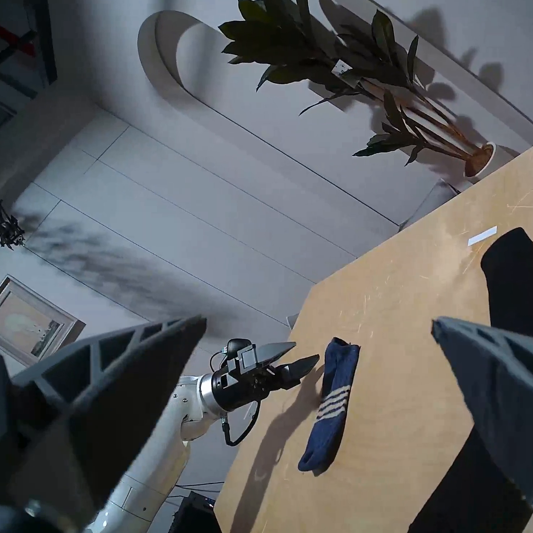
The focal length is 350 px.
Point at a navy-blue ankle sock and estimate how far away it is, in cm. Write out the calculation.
Location: (330, 406)
Edges: (314, 474), (346, 342)
Size in pixels = √((346 - 314)² + (474 - 342)²) = 136 px
Actual size ≈ 18.7 cm
Distance = focal length · actual size / size in pixels = 350 · 18.7 / 136 = 48.1 cm
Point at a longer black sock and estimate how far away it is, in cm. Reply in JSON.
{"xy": [527, 300], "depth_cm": 27.3}
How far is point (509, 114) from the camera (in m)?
1.653
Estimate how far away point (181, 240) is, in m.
2.515
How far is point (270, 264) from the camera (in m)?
2.704
